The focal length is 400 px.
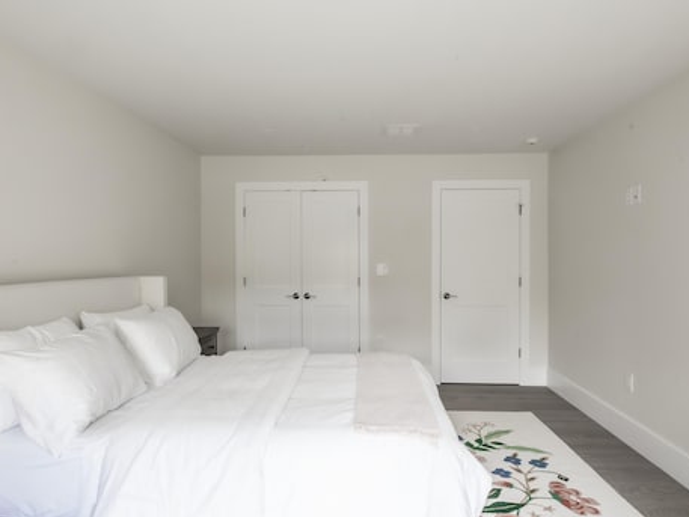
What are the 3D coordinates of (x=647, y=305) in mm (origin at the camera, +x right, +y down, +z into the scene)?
(2011, 311, 2656)

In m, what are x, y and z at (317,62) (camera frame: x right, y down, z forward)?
(-0.15, -1.06, 2.20)

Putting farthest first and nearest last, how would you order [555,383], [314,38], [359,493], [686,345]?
[555,383] > [686,345] > [314,38] > [359,493]

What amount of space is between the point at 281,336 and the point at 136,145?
2.24 m

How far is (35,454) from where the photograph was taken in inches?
60.4

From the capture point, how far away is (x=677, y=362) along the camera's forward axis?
2.38 metres

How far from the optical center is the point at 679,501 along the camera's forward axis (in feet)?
7.02

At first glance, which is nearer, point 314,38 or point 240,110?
point 314,38

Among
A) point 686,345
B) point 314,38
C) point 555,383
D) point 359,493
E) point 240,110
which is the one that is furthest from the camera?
point 555,383

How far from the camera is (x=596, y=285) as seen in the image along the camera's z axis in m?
3.26

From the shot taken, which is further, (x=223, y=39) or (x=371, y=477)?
(x=223, y=39)

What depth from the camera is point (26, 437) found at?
5.13 feet

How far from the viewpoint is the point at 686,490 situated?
2.24 metres

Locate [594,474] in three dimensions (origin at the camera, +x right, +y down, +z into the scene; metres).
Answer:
(1.51, 1.30, 2.41)

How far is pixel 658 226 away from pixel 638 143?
0.61m

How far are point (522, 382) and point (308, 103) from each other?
3410mm

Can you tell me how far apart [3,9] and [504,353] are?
4.44 m

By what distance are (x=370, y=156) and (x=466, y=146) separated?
964 mm

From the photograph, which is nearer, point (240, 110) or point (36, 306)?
point (36, 306)

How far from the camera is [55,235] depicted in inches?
91.4

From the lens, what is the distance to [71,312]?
7.37ft

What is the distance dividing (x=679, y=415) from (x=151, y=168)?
4.01 m

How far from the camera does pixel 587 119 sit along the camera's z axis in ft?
10.3
